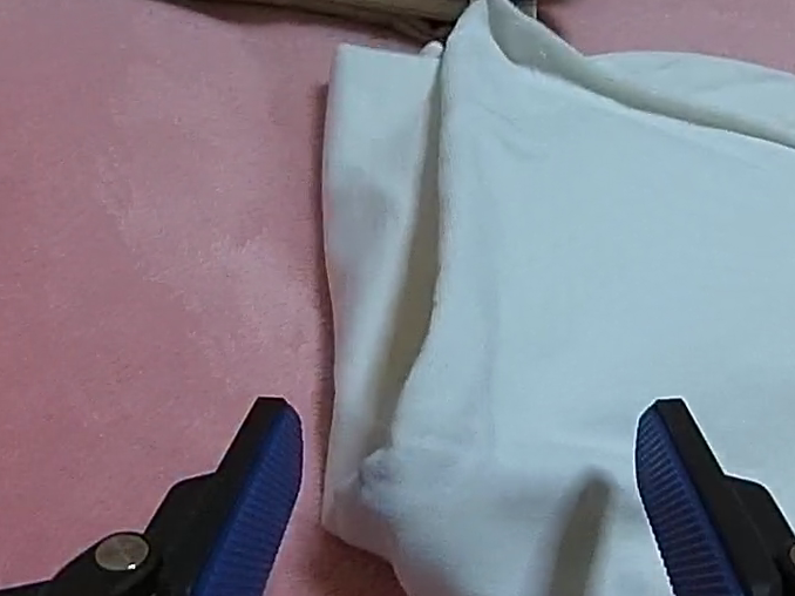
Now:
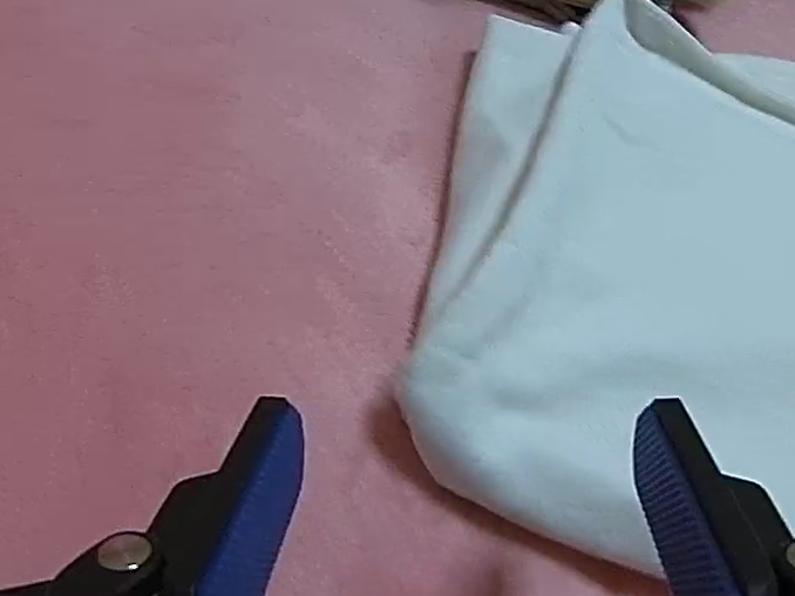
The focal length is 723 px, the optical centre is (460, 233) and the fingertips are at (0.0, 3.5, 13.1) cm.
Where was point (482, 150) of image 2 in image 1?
[359, 207]
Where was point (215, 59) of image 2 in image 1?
[17, 146]
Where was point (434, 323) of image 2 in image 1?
[351, 427]
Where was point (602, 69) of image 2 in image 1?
[481, 88]
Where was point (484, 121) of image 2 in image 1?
[353, 171]
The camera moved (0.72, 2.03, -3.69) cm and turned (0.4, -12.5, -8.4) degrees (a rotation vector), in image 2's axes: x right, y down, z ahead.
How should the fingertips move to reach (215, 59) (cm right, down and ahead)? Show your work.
Same point in image 1: (17, 146)
Lens distortion: too large to triangulate
Depth ≈ 22.7 cm
Right of the camera ≈ -8.2 cm
Down from the camera ≈ -5.8 cm
Offset = (right, down, depth) - fingertips = (-8.2, -5.8, 22.7) - (0.0, 3.5, 13.1) = (-8.2, -9.3, 9.6) cm
Between the fingers? no
